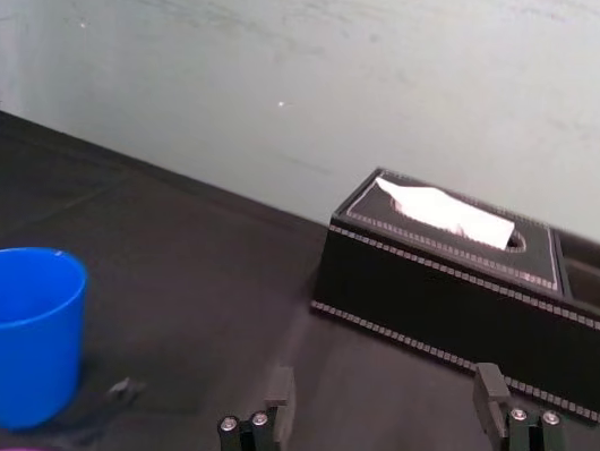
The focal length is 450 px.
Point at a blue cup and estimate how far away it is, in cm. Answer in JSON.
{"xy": [36, 282], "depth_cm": 25.2}
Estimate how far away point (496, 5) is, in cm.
58.8
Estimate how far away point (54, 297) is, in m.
0.255
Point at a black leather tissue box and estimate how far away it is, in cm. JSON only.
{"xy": [551, 307], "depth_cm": 30.4}
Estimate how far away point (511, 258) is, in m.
0.333
